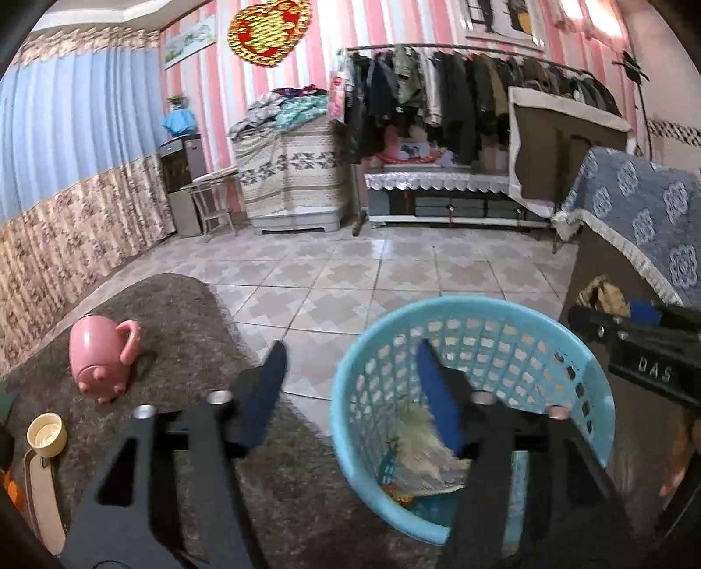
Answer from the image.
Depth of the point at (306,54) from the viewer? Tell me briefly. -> Looks like 1.65 meters.
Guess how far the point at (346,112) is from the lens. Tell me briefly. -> About 1.47 meters.
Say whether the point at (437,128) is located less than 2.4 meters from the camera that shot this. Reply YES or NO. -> YES
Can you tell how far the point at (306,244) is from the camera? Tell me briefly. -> About 1.80 meters.
